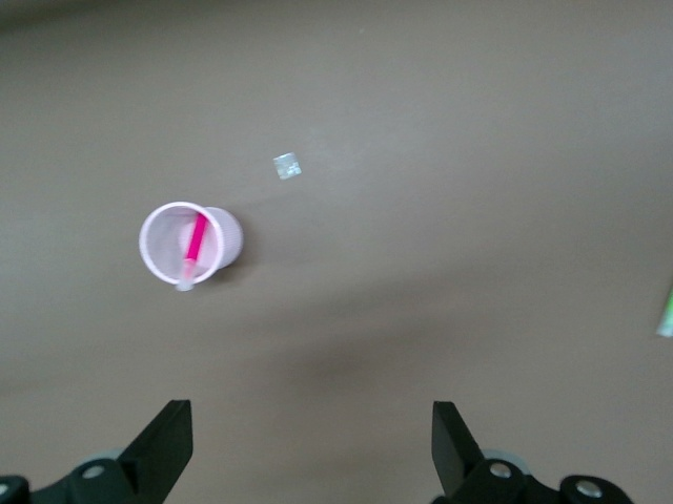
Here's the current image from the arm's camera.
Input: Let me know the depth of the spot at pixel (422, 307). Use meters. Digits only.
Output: 0.537
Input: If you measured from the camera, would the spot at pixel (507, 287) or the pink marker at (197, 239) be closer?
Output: pink marker at (197, 239)
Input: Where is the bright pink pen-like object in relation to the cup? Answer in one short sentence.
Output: The pink pen-like object is in the cup.
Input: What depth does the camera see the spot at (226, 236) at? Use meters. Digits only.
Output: 0.465
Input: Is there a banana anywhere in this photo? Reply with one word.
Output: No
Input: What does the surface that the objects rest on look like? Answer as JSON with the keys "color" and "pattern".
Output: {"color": "greyish beige", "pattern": "plain"}
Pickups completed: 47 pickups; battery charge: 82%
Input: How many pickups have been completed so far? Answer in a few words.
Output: 47 pickups
